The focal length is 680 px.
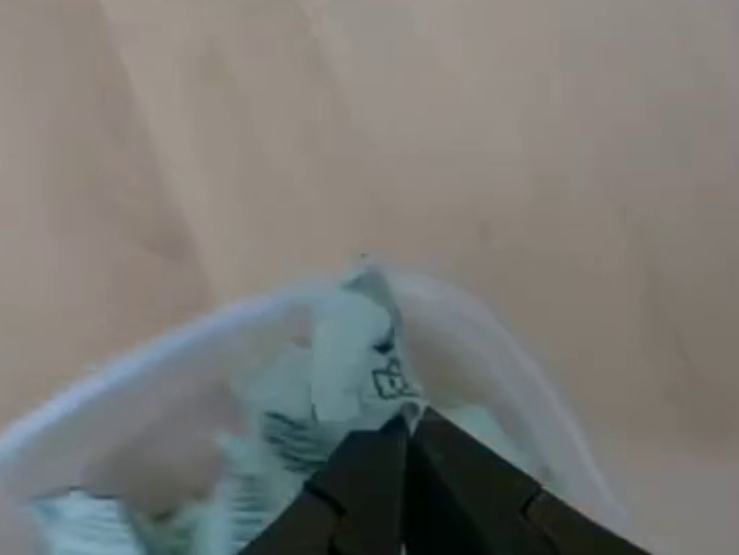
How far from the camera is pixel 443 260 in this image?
153 mm

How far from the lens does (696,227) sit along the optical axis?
5.65 inches

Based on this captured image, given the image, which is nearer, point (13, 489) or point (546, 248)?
point (546, 248)

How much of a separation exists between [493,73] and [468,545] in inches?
4.29

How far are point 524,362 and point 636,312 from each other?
2.6 centimetres

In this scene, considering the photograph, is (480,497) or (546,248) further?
(546,248)

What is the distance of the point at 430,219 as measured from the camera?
153 millimetres

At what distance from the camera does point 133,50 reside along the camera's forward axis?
16.3 centimetres

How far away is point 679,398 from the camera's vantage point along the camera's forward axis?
0.145 metres

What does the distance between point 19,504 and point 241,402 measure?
74 millimetres

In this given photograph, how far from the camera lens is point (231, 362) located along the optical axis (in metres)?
0.162

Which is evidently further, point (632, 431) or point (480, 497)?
point (632, 431)

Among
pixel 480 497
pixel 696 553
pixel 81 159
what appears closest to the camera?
pixel 480 497

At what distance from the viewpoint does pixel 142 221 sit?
0.165 meters

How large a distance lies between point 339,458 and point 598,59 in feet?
0.347

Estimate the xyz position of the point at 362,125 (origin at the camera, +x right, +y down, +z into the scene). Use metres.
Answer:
(-0.002, -0.034, 0.155)

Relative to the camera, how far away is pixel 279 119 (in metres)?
0.158

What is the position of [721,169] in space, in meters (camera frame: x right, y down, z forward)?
(0.071, -0.022, 0.142)

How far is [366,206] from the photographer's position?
0.509 feet

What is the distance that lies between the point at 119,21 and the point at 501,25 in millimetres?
90

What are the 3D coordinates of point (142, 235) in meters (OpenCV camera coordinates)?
(-0.056, -0.010, 0.165)

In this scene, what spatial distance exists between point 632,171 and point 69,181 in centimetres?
13.3

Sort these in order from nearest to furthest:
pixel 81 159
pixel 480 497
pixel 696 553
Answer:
pixel 480 497, pixel 696 553, pixel 81 159
